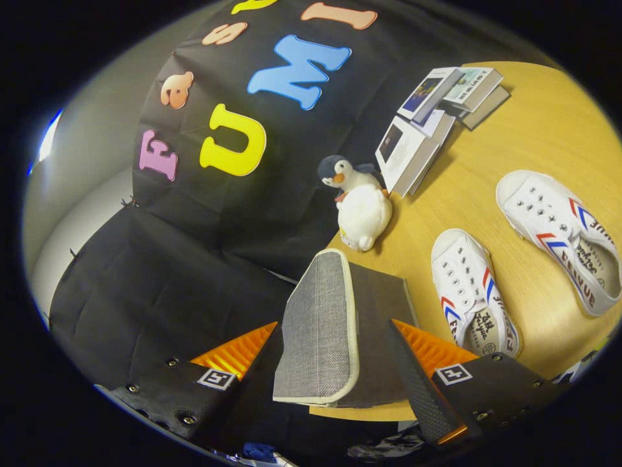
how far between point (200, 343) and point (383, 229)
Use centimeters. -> I get 87.0 cm.
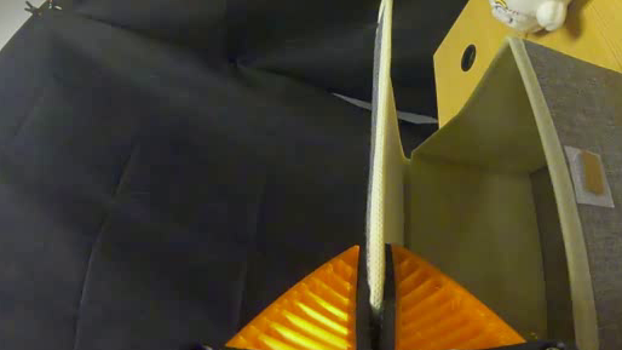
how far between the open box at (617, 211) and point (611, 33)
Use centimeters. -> I get 28.2 cm.
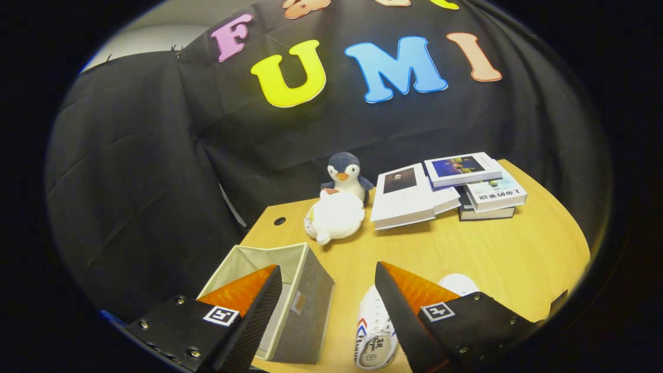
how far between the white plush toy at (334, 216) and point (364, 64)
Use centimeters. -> I get 64.9 cm.
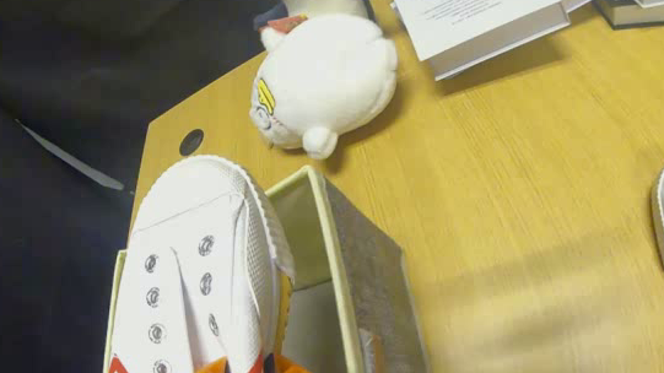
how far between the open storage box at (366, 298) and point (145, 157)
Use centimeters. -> I get 64.8 cm.
